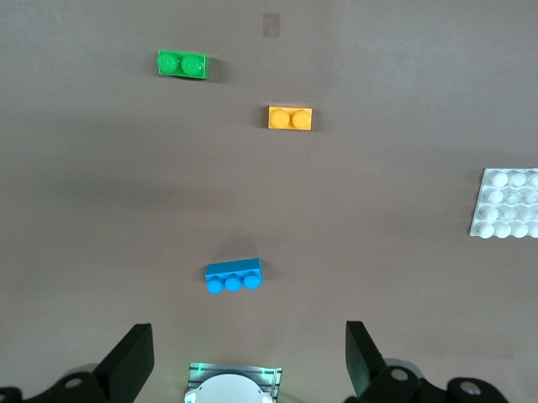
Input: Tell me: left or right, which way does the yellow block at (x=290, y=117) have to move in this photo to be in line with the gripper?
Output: Left
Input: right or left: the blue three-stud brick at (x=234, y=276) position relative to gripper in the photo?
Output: Left
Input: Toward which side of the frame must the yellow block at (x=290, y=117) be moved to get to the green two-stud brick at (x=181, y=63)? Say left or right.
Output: Left
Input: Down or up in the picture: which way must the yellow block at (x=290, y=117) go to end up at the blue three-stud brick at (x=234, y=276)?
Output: Down
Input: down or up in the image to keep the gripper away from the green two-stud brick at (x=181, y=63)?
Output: Down
